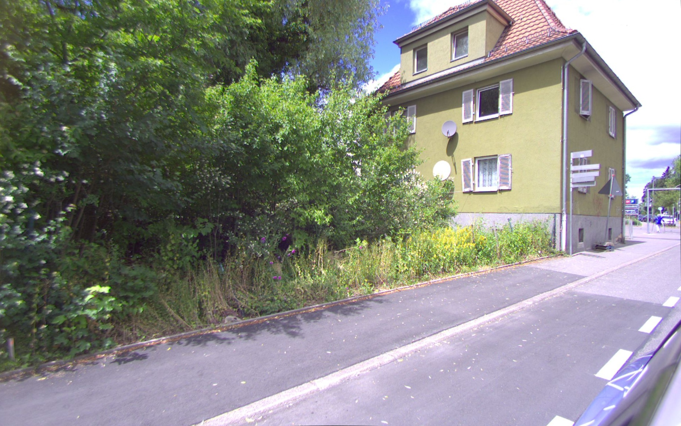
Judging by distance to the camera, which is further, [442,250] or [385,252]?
[442,250]

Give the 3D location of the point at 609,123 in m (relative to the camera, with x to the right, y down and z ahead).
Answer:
(12.18, -3.64, 15.65)

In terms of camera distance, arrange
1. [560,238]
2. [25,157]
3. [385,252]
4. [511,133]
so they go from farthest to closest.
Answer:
1. [511,133]
2. [560,238]
3. [385,252]
4. [25,157]

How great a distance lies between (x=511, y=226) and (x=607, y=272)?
2635 millimetres

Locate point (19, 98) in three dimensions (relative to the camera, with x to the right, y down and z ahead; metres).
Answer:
(-3.18, -1.07, 3.54)

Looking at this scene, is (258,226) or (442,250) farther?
(442,250)

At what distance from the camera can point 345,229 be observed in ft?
23.0

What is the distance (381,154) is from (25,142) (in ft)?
22.8

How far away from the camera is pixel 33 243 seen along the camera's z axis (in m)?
3.65

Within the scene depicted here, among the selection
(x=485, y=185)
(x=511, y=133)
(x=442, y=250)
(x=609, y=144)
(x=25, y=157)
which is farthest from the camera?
(x=609, y=144)

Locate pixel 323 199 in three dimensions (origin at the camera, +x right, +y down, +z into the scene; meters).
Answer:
(-0.24, -0.18, 6.99)

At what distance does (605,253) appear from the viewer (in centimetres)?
1260

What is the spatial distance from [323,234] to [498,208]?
9200mm

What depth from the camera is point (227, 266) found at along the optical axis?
272 inches

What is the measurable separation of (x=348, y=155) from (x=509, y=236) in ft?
19.4

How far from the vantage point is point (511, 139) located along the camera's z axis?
13183 mm

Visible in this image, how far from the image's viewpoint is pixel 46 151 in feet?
11.7

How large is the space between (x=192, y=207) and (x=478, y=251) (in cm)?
703

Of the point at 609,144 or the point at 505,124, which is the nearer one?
the point at 505,124

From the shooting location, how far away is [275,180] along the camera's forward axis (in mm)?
6787

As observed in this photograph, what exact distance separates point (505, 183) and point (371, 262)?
882cm

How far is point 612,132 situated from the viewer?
52.2 feet

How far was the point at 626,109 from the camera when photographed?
17.6 metres
